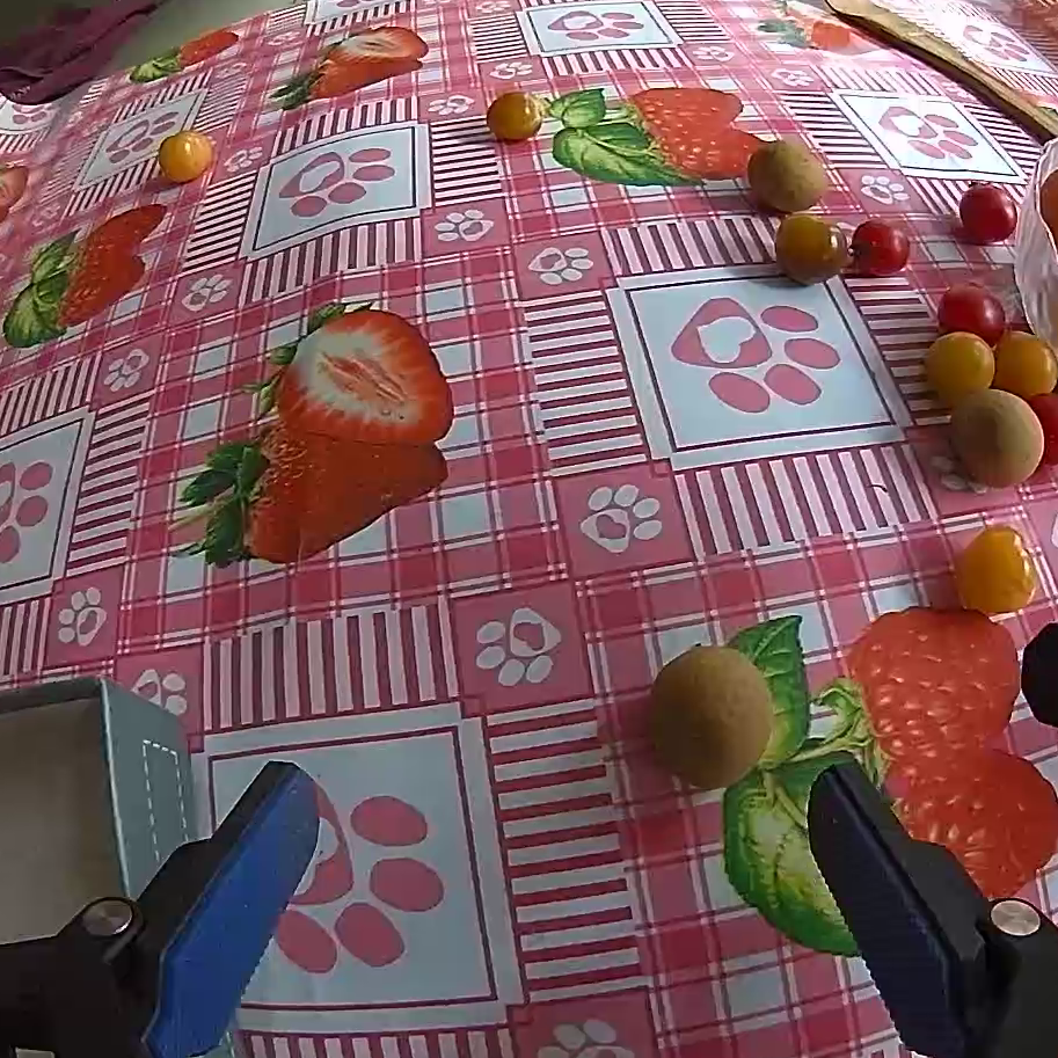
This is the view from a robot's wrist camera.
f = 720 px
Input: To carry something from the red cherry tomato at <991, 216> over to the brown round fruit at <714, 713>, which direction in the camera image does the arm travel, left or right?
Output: Left.
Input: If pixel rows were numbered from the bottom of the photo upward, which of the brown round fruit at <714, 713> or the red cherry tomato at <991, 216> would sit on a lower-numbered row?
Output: The brown round fruit.
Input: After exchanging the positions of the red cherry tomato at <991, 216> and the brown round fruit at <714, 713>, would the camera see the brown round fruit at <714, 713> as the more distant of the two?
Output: Yes.
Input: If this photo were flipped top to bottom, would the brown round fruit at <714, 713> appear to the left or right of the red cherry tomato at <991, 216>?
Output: Left.
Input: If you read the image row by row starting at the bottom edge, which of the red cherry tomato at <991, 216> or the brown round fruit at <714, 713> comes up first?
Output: The brown round fruit.
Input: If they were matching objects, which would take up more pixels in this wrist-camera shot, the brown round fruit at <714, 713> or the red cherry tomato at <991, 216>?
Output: The brown round fruit.
